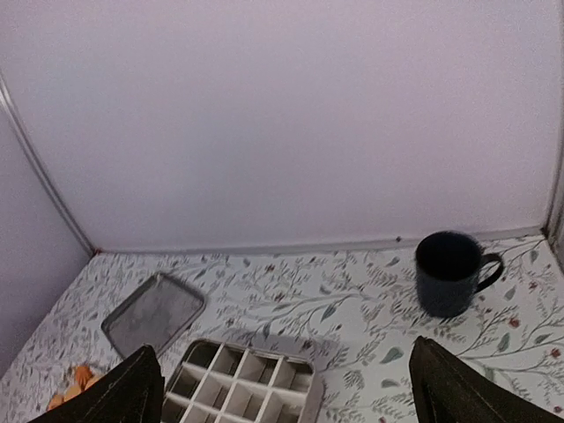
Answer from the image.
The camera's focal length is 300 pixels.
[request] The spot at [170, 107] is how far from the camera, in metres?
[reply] Looks like 0.480 metres.
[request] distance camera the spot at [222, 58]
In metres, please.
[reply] Somewhere near 0.408 metres.
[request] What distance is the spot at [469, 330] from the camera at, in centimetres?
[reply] Maybe 31.6 centimetres.
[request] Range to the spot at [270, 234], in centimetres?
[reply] About 59.1 centimetres from the camera.
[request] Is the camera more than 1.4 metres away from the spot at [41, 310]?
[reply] no
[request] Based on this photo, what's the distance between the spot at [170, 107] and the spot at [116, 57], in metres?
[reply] roughly 0.149 metres
